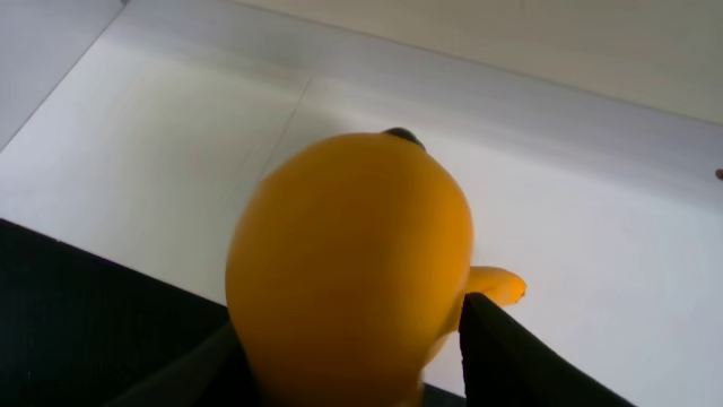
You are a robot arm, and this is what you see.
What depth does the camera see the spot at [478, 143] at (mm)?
223 mm
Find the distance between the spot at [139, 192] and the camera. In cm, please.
21.4 cm
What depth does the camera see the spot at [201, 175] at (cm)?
21.9 cm
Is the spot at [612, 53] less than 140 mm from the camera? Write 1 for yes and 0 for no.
0
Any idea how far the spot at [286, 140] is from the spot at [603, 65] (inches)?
7.9 in
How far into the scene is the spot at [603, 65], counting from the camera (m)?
0.221 m
